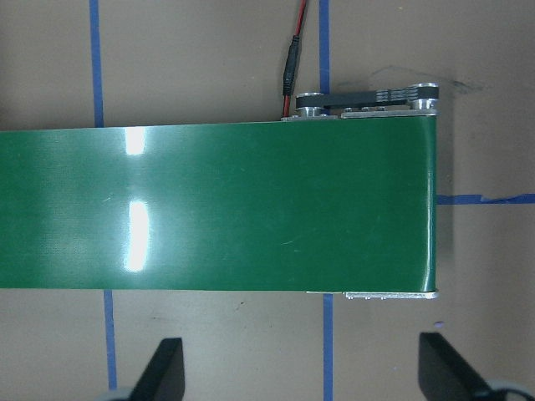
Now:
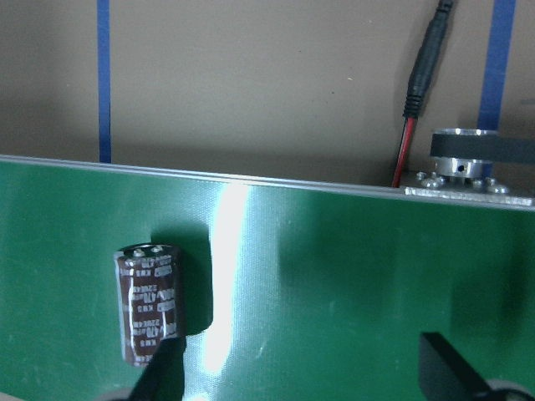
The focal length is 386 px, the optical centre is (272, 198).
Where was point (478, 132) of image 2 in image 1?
[314, 93]
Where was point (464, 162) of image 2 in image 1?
[311, 108]
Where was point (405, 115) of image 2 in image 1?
[283, 94]
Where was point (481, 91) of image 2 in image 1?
[319, 80]
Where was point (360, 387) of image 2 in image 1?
[274, 223]
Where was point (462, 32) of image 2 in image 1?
[306, 51]
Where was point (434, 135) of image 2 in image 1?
[296, 98]
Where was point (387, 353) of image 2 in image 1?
[285, 202]
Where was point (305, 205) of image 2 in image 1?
[237, 133]
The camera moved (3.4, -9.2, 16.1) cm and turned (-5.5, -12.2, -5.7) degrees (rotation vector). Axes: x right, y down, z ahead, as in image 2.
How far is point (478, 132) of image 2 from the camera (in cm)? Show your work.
Match in image 1: (314, 93)
Lens distortion: small
Corrected for the turn = (314, 93) rotated by (5.5, 12.2, 5.7) degrees = (417, 55)
Disparity in y = 55 - 132 = -77 px
Pixels from centre = 55 - 198 = -143 px
Depth = (focal length * move down - pixels from centre * move ahead) / disparity = (386 * (-9.2) - (-143) * 16.1) / (-77) = (-3551.2 - (-2302.3)) / (-77) = -1248.9 / (-77) = 16.2 cm
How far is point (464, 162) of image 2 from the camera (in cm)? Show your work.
Match in image 1: (311, 108)
Lens distortion: small
Corrected for the turn = (311, 108) rotated by (5.5, 12.2, 5.7) degrees = (411, 71)
Disparity in y = 71 - 162 = -91 px
Pixels from centre = 71 - 198 = -127 px
Depth = (focal length * move down - pixels from centre * move ahead) / disparity = (386 * (-9.2) - (-127) * 16.1) / (-91) = (-3551.2 - (-2044.7)) / (-91) = -1506.5 / (-91) = 16.6 cm
